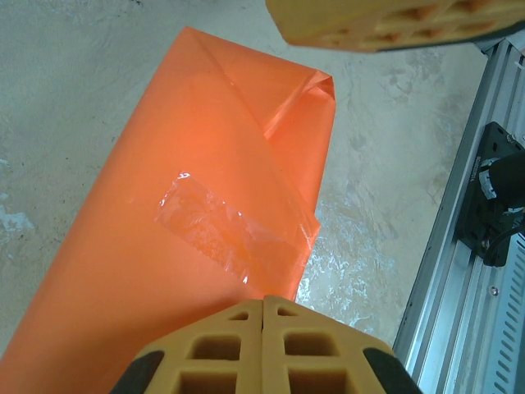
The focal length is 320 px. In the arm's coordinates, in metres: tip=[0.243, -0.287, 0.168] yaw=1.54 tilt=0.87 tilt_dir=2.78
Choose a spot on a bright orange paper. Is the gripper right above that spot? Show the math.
Bright orange paper: at (195, 223)
Going straight down, the gripper lands at: (184, 311)
Error right in the picture ≈ -0.022 m (measured in the arm's xy plane; from this camera angle, the point appears right of the landing spot)
Error up in the picture ≈ 0.023 m
Picture right, in the arm's axes = (cos(yaw), sin(yaw)) = (cos(1.54), sin(1.54)) = (0.031, 1.000)
Picture up, in the arm's axes = (-sin(yaw), cos(yaw)) = (-1.000, 0.031)
Move = error right · picture right + error up · picture up = -0.022 · (0.031, 1.000) + 0.023 · (-1.000, 0.031) = (-0.024, -0.021) m
New position = tip + move = (0.243, -0.287) + (-0.024, -0.021) = (0.219, -0.308) m
Distance to move = √((-0.024)² + (-0.021)²) = 0.032 m
Lined up (within 0.02 m)? 0.032 ≥ 0.02, so no
